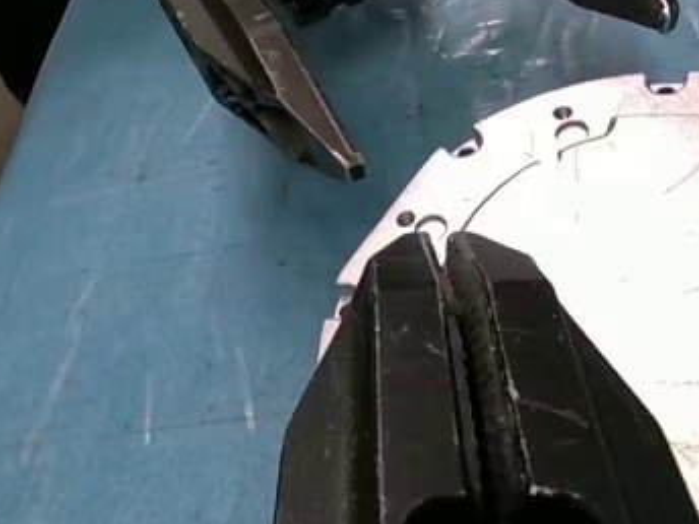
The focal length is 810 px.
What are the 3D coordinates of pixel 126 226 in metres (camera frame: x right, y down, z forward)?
(-0.058, -0.010, 0.211)

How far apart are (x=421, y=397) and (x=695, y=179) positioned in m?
0.07

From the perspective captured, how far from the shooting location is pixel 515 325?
0.251ft

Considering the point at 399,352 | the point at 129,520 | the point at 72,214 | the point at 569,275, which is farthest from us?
the point at 72,214

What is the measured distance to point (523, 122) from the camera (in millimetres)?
130

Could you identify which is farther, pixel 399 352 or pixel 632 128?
pixel 632 128

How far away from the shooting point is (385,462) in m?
0.06

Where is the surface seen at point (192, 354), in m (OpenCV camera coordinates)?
(-0.035, 0.020, 0.179)

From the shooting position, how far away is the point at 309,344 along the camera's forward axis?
172 millimetres

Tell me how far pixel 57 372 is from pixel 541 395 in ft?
0.48

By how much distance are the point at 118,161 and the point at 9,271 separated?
42 millimetres

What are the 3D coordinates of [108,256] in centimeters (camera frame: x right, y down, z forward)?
(-6.2, -0.1, 20.6)

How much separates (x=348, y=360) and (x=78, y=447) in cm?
11.9

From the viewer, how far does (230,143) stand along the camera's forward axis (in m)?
0.22

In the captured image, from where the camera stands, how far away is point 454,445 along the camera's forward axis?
0.211ft

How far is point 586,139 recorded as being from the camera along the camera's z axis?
0.12 meters

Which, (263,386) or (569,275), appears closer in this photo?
(569,275)

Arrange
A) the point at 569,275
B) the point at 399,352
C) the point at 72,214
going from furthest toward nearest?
the point at 72,214, the point at 569,275, the point at 399,352

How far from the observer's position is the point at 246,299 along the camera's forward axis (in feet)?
0.60

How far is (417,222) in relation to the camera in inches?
4.87

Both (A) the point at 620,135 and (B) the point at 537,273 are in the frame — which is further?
(A) the point at 620,135

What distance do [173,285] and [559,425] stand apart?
0.14 metres
